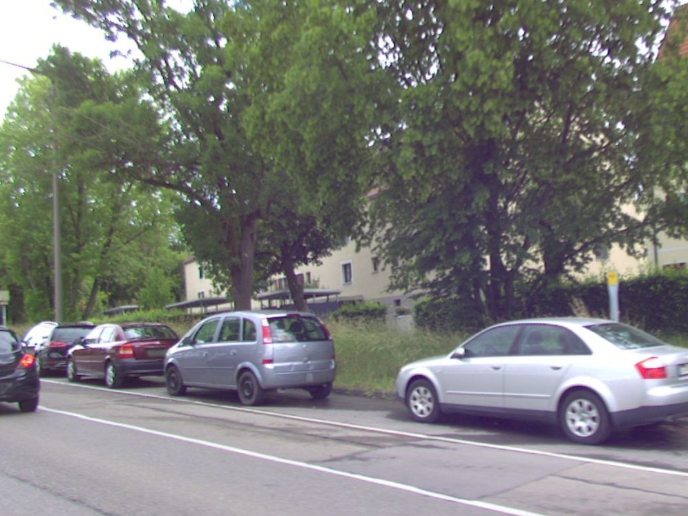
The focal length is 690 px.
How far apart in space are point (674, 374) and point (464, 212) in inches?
277

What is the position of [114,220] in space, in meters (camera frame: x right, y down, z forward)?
(-12.95, -2.00, 42.35)

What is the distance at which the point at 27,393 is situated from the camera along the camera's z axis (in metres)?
11.1

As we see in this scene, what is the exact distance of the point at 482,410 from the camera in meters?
8.61

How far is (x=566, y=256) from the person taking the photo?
51.7 ft

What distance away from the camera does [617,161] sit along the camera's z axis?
1546 cm

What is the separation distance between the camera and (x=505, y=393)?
828 centimetres

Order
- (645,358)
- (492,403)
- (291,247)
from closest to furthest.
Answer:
(645,358) → (492,403) → (291,247)

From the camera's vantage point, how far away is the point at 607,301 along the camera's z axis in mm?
20659

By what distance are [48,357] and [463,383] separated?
21.5ft

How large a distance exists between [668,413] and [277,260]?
30994 millimetres

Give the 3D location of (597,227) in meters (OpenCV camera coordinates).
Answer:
(5.61, -0.67, 14.72)

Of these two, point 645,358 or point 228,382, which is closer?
point 645,358

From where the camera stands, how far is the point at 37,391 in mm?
11107

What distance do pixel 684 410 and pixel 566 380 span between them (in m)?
1.32

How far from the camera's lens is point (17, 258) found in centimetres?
3926

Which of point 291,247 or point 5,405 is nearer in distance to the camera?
point 5,405

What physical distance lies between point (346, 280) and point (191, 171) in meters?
22.1

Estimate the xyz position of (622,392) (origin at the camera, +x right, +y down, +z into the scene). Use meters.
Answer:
(3.03, 1.42, 7.10)

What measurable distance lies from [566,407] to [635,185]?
27.8 ft

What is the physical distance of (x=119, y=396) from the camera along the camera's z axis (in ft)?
46.9

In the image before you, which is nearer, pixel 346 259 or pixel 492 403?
pixel 492 403

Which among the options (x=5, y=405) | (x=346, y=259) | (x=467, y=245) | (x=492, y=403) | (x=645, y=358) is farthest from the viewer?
(x=346, y=259)
